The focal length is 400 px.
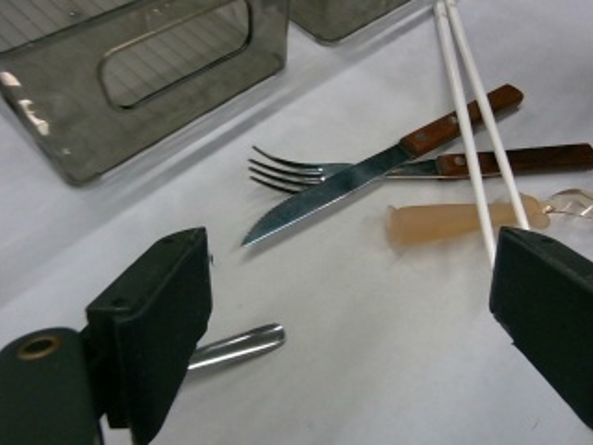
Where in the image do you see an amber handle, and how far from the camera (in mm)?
(447, 223), 191 mm

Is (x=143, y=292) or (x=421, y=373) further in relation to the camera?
(x=421, y=373)

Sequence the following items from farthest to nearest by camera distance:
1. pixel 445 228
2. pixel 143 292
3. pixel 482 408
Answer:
pixel 445 228
pixel 482 408
pixel 143 292

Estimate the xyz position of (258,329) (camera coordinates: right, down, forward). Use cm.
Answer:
(-1.6, 4.5, 17.2)

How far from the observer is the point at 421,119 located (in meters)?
0.246

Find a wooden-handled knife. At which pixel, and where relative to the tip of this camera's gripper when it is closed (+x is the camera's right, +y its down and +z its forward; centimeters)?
(336, 191), offset (0.4, -2.3, 9.2)

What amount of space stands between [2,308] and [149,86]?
11.6 cm

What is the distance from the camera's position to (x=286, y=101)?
0.248 m

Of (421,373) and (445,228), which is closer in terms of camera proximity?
(421,373)

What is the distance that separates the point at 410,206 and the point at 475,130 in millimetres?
88

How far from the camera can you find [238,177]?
21.6 cm

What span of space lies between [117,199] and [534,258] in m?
0.187

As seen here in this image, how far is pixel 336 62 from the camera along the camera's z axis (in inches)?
10.66

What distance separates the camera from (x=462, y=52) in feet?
0.892

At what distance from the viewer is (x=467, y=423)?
156 millimetres

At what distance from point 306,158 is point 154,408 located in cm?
17.1

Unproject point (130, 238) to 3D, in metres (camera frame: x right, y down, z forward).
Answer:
(-0.078, 0.007, 0.194)

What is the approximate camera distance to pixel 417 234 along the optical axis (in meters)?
0.188

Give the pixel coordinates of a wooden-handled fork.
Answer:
(288, 167)

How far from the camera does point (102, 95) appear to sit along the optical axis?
0.180 meters
